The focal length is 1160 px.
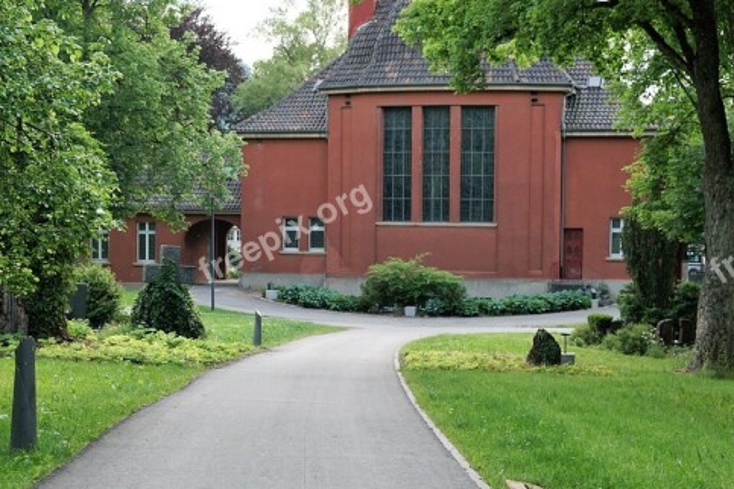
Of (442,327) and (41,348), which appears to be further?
(442,327)

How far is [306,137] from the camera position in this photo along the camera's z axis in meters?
52.3

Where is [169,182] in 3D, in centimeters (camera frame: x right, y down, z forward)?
(-641, -200, 3760)

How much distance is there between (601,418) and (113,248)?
44.3 meters

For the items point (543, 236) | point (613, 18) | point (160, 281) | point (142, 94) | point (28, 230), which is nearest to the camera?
point (28, 230)

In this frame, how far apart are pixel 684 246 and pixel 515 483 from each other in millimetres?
29726

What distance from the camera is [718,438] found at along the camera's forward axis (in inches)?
533

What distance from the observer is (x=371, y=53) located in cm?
5079

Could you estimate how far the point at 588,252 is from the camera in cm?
5046

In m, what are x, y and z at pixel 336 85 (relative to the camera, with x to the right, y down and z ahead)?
(-1.32, -6.81, 50.19)

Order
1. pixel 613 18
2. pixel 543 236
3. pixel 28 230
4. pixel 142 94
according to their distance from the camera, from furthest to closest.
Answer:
pixel 543 236
pixel 142 94
pixel 613 18
pixel 28 230

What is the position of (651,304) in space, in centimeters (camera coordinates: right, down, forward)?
(794, 169, 3287)

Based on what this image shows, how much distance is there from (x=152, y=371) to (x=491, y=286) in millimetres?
29619

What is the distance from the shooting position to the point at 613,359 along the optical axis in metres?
26.4

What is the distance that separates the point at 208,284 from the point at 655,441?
45527mm

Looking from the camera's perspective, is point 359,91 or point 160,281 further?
point 359,91

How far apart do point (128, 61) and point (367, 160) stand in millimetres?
16730

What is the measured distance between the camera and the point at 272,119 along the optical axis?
5345cm

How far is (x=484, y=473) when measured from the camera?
11187mm

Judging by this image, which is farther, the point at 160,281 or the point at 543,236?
the point at 543,236

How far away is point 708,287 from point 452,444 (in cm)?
1088

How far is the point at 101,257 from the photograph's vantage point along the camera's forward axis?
5663cm

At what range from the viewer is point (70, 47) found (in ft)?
45.7
